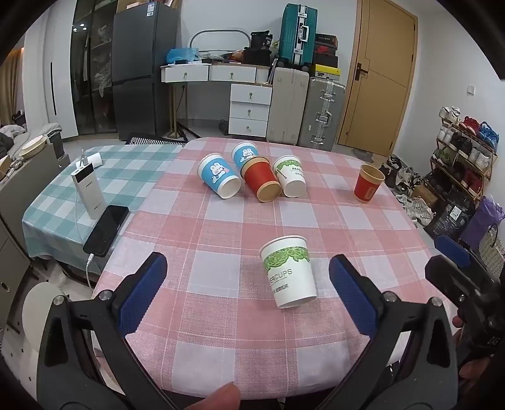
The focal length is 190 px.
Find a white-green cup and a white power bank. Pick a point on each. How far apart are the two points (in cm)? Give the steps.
White-green cup: pixel (290, 180), depth: about 41.7 cm
White power bank: pixel (87, 192), depth: about 39.4 cm
Gap in the image plane: about 52.7 cm
Depth gap = 41.7 - 39.4 = 2.3 cm
Straight-line distance = sqrt(gap in the image plane^2 + depth gap^2) = sqrt(52.7^2 + 2.3^2) = 52.8 cm
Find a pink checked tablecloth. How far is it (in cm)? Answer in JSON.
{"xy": [221, 221], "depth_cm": 36.9}
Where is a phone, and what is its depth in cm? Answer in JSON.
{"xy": [106, 230], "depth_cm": 39.9}
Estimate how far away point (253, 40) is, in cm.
126.3
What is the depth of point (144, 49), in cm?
119.1
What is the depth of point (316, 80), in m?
1.387
